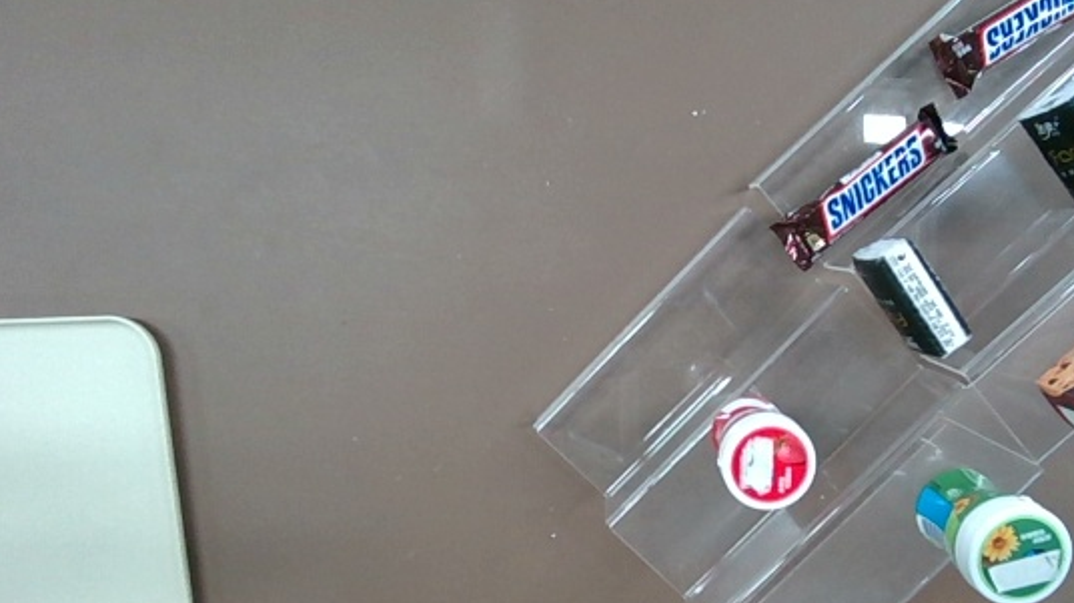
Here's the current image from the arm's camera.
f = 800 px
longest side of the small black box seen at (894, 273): 71 mm
